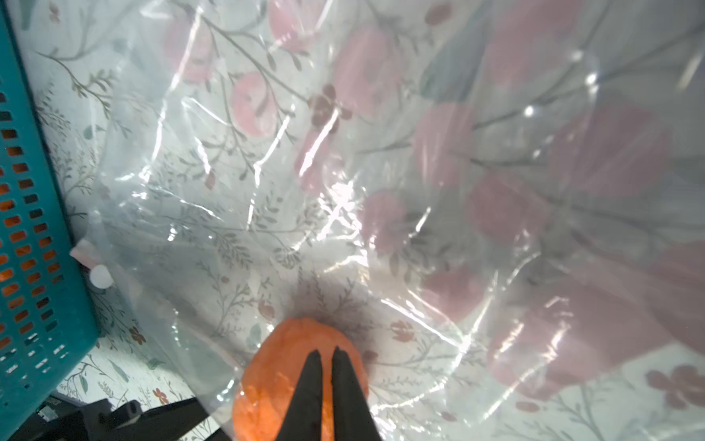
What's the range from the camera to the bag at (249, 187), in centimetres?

Roughly 13.9 centimetres.

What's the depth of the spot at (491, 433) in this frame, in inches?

Roughly 5.5 inches.

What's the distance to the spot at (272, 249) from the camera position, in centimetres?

14.7 centimetres from the camera.

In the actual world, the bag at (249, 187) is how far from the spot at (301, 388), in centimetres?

Close to 9.6 centimetres.

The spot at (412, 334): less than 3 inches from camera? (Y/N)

N

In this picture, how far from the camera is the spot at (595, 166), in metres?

Somewhere near 0.096 metres.

